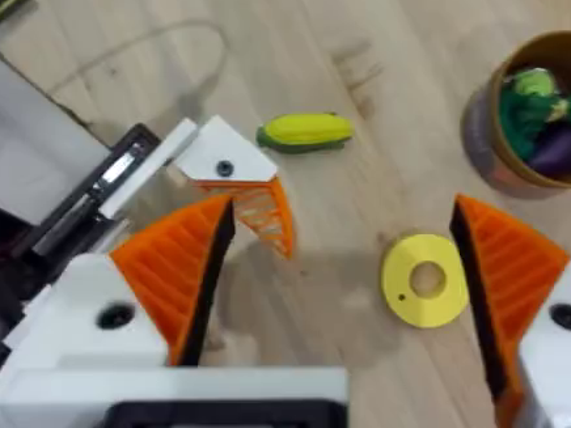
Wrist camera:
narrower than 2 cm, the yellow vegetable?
No.
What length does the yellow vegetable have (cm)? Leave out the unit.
9.2
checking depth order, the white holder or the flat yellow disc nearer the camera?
white holder
